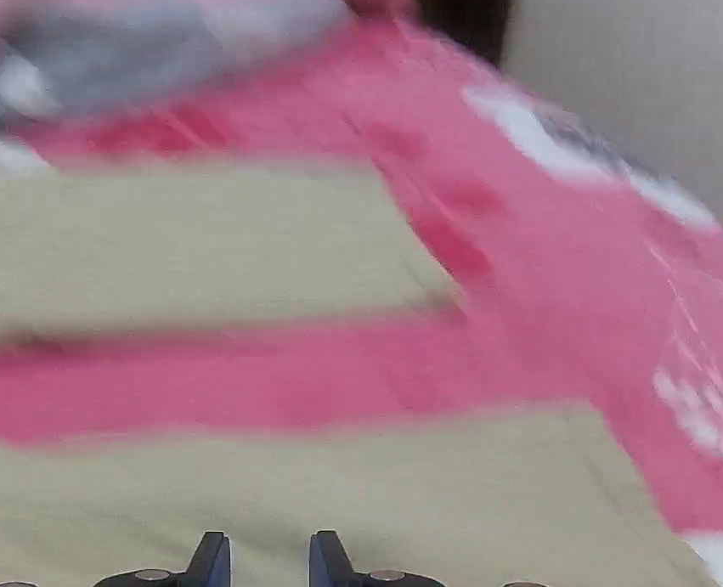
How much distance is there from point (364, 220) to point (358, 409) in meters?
0.17

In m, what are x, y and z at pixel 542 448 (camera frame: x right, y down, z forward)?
(0.074, 0.060, 0.244)

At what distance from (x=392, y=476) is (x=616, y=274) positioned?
249 mm

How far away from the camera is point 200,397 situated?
0.815ft

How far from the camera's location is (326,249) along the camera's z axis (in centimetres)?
36.1

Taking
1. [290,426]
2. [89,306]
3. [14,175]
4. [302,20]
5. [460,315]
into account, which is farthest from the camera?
[302,20]

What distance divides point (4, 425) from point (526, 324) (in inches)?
10.14

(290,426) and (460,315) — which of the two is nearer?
(290,426)

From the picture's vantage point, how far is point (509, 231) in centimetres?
43.0

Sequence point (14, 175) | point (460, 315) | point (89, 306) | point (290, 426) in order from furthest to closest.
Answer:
point (14, 175) > point (460, 315) > point (89, 306) > point (290, 426)

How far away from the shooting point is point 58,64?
17.31 inches

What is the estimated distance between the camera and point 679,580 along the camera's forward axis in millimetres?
194

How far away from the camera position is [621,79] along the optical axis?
4.948 feet

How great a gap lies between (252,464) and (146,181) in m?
0.26

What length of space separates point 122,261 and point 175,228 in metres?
0.05

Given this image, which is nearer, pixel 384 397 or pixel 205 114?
pixel 384 397

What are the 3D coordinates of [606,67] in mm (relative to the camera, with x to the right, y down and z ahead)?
(666, -623, 1555)

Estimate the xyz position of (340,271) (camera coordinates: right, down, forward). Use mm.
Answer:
(-11, -12, 342)

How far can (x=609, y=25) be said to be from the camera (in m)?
1.52

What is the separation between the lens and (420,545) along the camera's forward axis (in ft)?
0.65

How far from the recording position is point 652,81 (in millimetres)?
1417

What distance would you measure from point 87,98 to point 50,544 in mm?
394

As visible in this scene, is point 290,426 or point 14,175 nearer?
point 290,426
